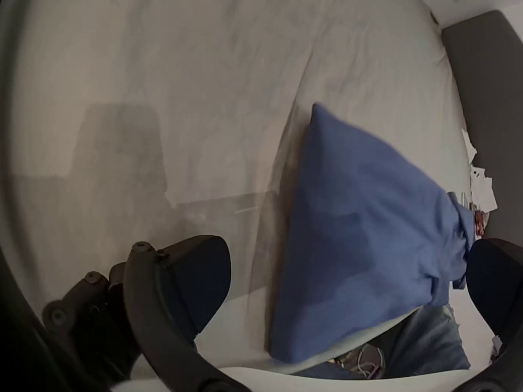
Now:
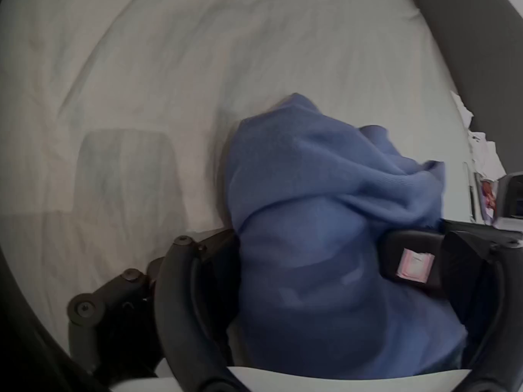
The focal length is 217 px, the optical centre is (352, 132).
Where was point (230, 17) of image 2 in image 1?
[350, 87]
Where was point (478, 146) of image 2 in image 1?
[477, 180]
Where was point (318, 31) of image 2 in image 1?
[386, 93]
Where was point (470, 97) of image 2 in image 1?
[477, 135]
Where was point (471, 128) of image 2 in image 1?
[474, 163]
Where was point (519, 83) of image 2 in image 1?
out of view
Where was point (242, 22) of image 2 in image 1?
[355, 91]
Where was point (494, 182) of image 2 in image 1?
[486, 213]
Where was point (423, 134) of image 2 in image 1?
[436, 166]
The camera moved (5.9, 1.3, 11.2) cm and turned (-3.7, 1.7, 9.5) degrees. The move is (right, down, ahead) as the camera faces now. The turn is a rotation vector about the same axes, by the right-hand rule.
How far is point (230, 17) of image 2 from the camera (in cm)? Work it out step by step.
In image 1: (350, 87)
Lens distortion: too large to triangulate
Estimated depth ≈ 11.2 cm
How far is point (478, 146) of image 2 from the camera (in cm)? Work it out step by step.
In image 1: (477, 180)
Lens distortion: too large to triangulate
Estimated depth ≈ 76.4 cm
